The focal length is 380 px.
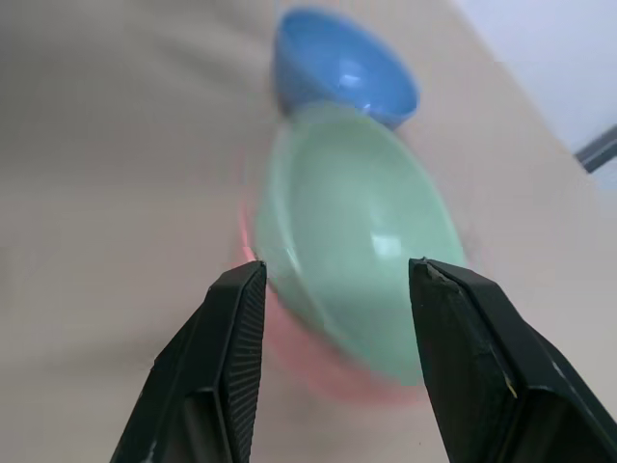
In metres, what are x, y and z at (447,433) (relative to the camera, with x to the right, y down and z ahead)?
(0.028, 0.040, 0.074)

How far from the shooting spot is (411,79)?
0.340 m

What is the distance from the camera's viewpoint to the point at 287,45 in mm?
287

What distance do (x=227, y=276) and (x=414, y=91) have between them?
301mm

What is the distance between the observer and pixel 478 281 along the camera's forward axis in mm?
76

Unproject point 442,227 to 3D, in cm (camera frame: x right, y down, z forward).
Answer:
(9.0, -0.3, 24.8)

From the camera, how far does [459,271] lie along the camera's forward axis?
0.275 ft

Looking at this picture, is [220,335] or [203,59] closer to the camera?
[220,335]

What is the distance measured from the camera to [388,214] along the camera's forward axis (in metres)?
0.239

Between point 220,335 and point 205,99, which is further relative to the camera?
point 205,99

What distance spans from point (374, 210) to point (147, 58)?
0.195m

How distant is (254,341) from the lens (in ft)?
0.267

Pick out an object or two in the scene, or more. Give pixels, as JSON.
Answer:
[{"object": "pink bowl", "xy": [328, 371]}]

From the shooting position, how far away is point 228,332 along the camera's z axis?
6.6 centimetres

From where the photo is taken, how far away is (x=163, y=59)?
10.95 inches

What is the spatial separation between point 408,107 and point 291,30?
0.372ft
